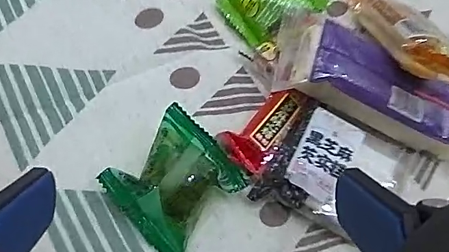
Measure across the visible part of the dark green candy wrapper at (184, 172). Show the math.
True size ~ 5.5 cm
Edge pixels: (133, 222), (216, 142)
Size in the image = sqrt((216 - 133)**2 + (222 - 142)**2) = 115 px
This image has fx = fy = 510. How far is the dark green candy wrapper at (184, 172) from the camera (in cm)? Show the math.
Distance from the camera = focal length * true size / size in the image = 510 * 5.5 / 115 = 24.4 cm
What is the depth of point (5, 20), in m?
0.301
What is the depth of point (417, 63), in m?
0.256
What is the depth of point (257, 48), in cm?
30.6
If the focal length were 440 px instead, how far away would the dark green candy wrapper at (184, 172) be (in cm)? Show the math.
Distance from the camera = focal length * true size / size in the image = 440 * 5.5 / 115 = 21.0 cm
